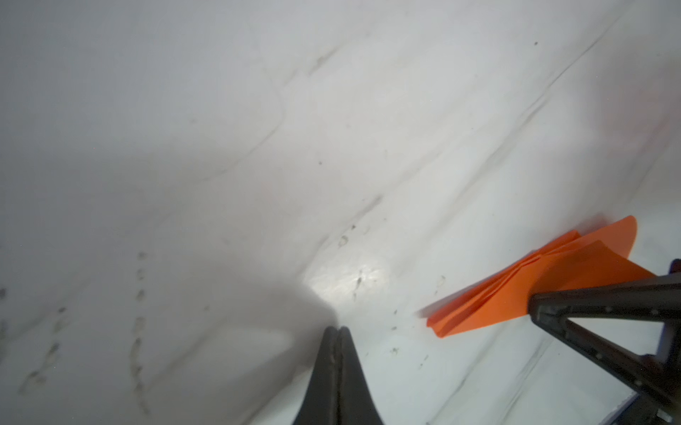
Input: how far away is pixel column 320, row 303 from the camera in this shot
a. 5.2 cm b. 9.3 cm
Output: b
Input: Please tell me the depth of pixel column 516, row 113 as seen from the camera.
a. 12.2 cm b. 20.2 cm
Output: a
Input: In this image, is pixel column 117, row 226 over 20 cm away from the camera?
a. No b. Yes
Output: a
